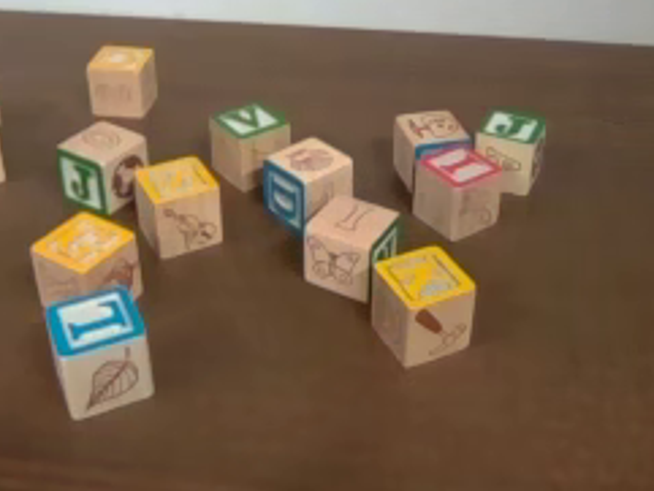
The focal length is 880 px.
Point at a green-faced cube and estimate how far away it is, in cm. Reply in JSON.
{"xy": [514, 134], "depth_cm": 43.8}
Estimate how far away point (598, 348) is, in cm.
35.2
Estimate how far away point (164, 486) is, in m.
0.288
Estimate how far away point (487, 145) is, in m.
0.437
